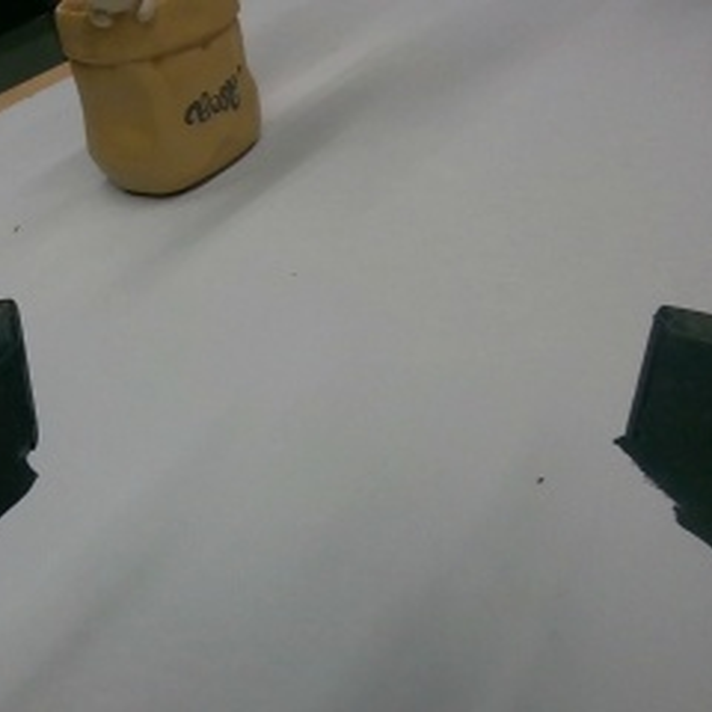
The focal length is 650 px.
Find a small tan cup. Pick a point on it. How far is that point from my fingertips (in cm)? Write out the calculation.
Where the fingertips would meet: pixel (342, 367), depth ≈ 11.2 cm
Small tan cup: pixel (167, 90), depth ≈ 26.4 cm
Ahead = object depth − fingertip depth = 26.4 − 11.2 = 15.2 cm
Right of the fingertips ≈ -5.8 cm
Down from the fingertips ≈ -11.1 cm
Distance = √(ahead² + right² + down²) = √(15.2² + (-5.8)² + (-11.1)²) = 19.7 cm
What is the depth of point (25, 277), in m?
0.268
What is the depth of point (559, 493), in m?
0.156
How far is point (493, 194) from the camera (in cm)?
25.4
